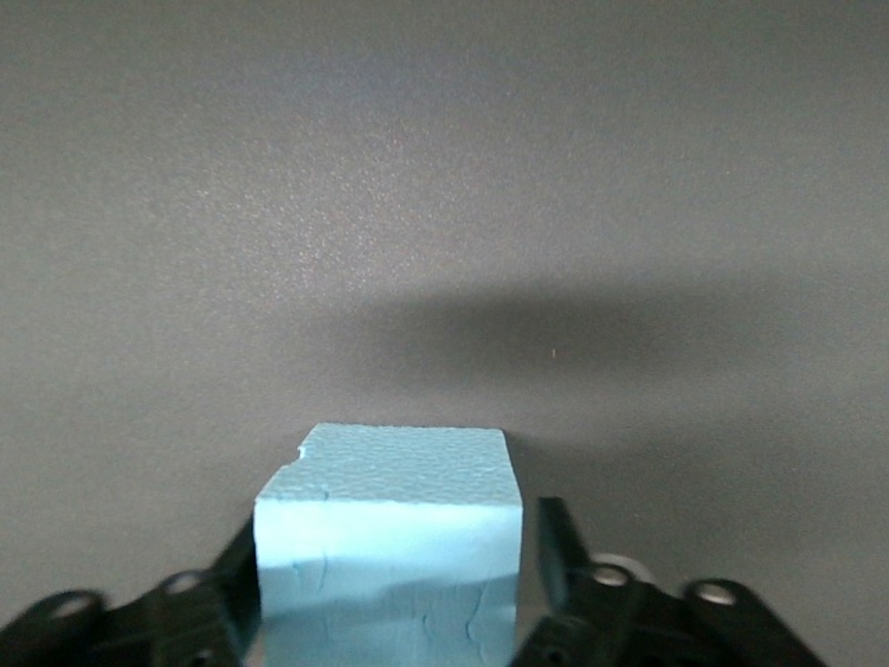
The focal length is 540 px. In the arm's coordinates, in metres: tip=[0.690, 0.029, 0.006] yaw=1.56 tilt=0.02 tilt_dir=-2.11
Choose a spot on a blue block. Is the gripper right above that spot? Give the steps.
Blue block: at (389, 544)
Spot straight below the gripper: (415, 543)
Gap right in the picture ≈ 0.000 m
Gap up in the picture ≈ 0.024 m
Picture right, in the arm's axes = (cos(yaw), sin(yaw)) = (cos(1.56), sin(1.56)) = (0.011, 1.000)
Picture up, in the arm's axes = (-sin(yaw), cos(yaw)) = (-1.000, 0.011)
Move = gap right × picture right + gap up × picture up = 0.000 × (0.011, 1.000) + 0.024 × (-1.000, 0.011) = (-0.024, 0.000) m
Target = tip + move = (0.690, 0.029) + (-0.024, 0.000) = (0.666, 0.029) m
Length of the move = √((-0.024)² + 0.000²) = 0.024 m
Lined up (within 0.02 m)? 0.024 ≥ 0.02, so no
